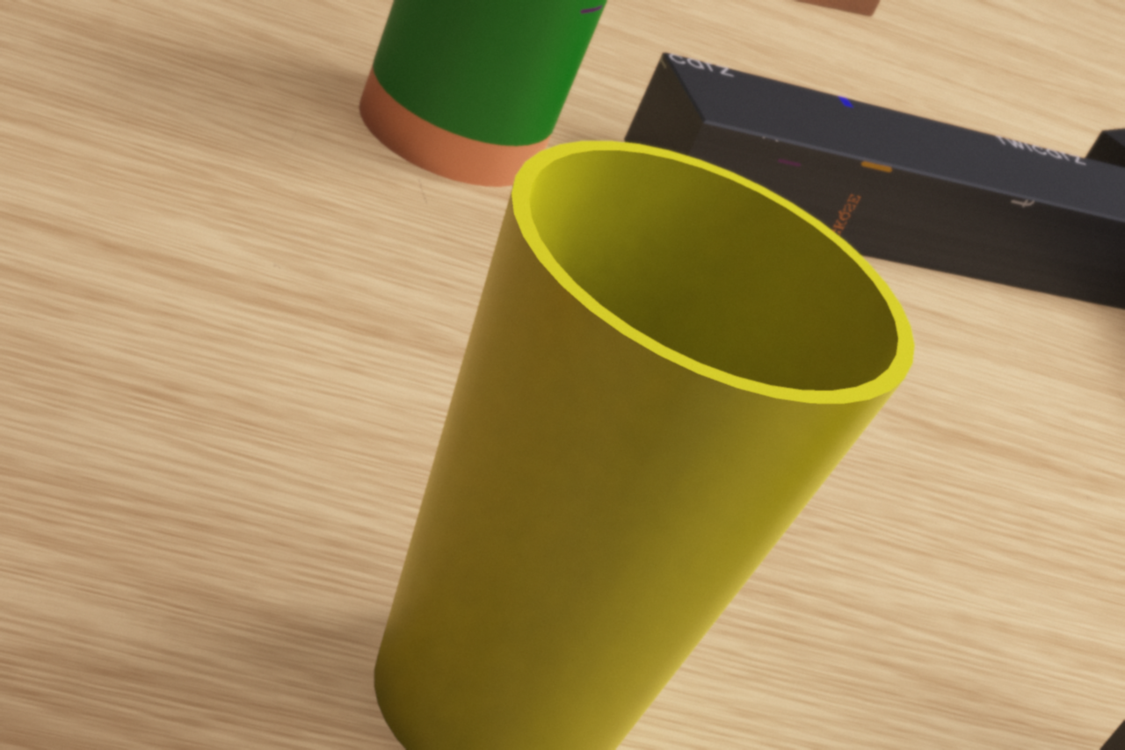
Question: Which sits in front relative to the camera, pixel (818, 320) or the cup at (624, 443)?
Answer: cup at (624, 443)

Question: Which one is deeper in the image, pixel (1084, 289) or pixel (766, 472)?
Answer: pixel (1084, 289)

Question: Is distance camera to pixel (852, 252) smaller than 700 millimeters?
Answer: yes

